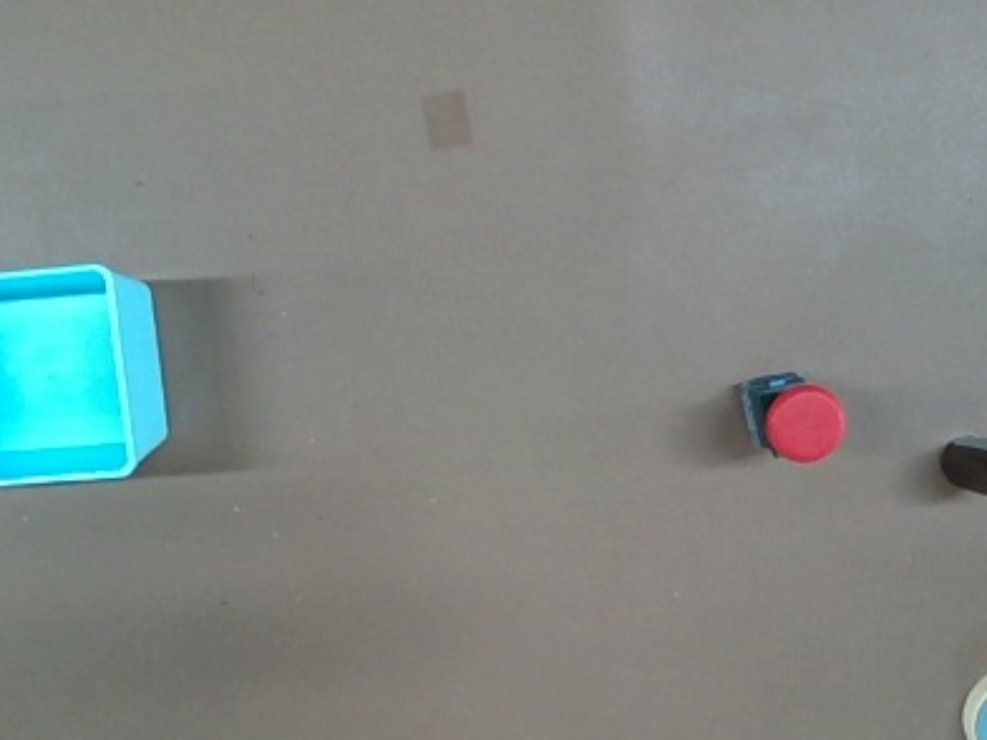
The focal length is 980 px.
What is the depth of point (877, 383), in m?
0.548
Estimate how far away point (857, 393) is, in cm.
54.9
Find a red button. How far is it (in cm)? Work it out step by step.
Location: (804, 421)
Opposite edges: (766, 422), (844, 422)
Size in pixels = 844 − 766 = 78 px
Physical size ≈ 3.8 cm
Distance from the camera = focal length × physical size / size in pixels = 980 × 3.8 / 78 = 47.7 cm
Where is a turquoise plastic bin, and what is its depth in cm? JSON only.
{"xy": [6, 378], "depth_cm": 56.2}
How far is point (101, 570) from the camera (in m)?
0.576
